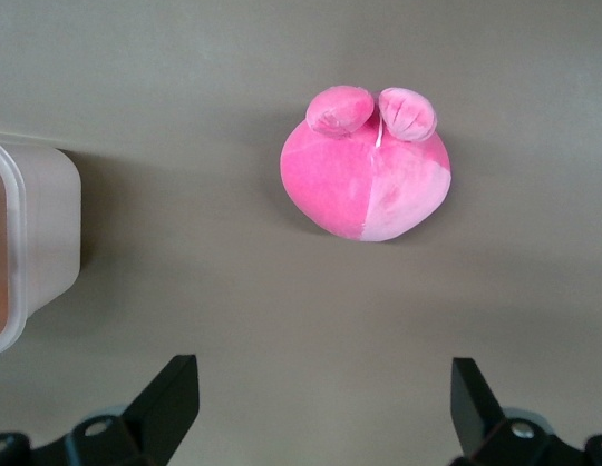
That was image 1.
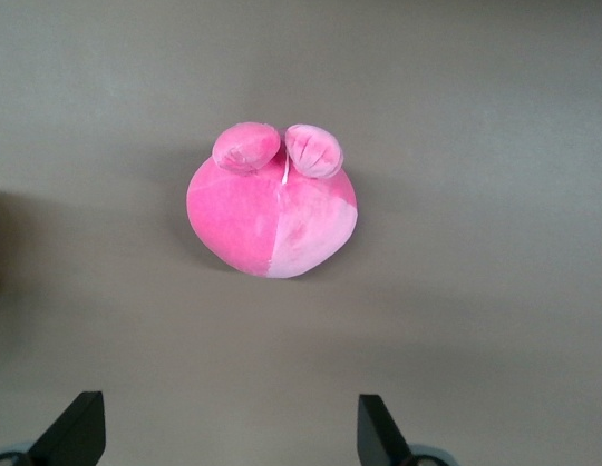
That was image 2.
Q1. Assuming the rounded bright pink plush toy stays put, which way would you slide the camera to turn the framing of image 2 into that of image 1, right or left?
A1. left

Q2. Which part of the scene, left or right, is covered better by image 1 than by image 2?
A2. left

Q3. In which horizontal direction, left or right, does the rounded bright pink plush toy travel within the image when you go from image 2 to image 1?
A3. right

